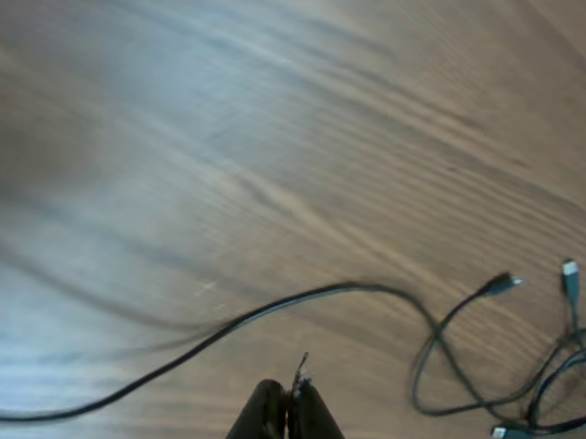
How far is the point at [50, 300] from where the picture was taken? A rough figure will do.

31 cm.

Between the point at [96, 50] and the point at [429, 75], what's closest to the camera?

The point at [96, 50].

Between the point at [556, 84] and the point at [123, 307], which is nearer the lens?

The point at [123, 307].

